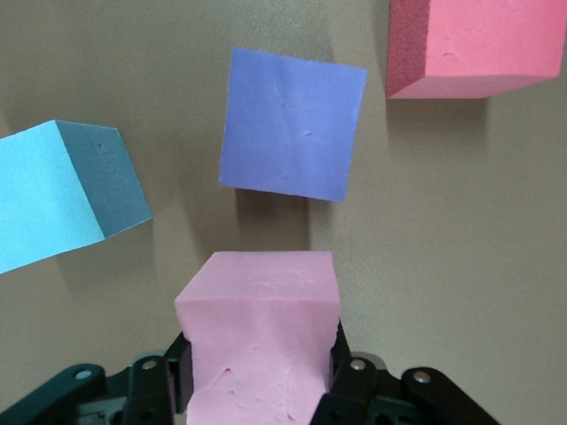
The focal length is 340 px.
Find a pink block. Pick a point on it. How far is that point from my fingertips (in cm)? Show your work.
Where the fingertips would meet: pixel (264, 346), depth ≈ 16.4 cm
Pink block: pixel (259, 312), depth ≈ 12.3 cm
Forward = object depth − fingertip depth = 12.3 − 16.4 = -4.1 cm
Right of the fingertips ≈ 0.1 cm
Down from the fingertips ≈ -2.8 cm
Straight-line distance = √(forward² + right² + down²) = √((-4.1)² + 0.1² + (-2.8)²) = 5.0 cm
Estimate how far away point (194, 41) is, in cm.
20.3
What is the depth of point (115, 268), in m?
0.228
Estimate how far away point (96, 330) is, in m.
0.236
